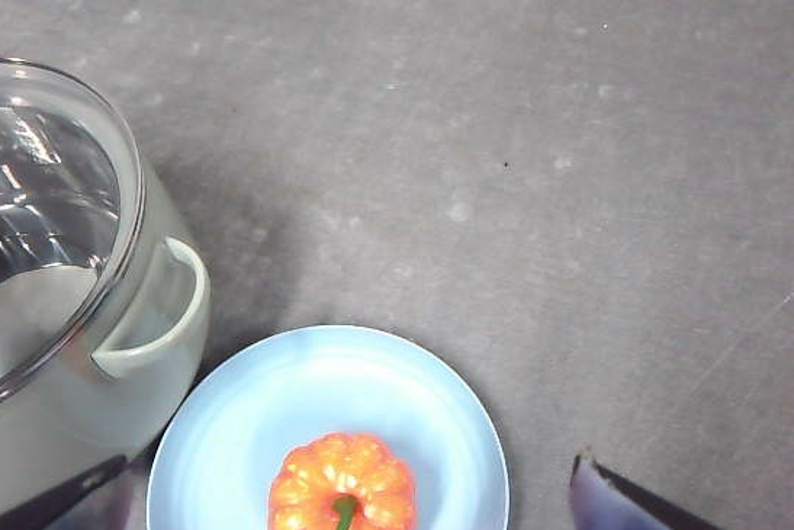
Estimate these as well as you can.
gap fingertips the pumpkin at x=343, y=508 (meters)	0.20
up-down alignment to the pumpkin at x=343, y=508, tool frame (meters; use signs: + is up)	-0.12
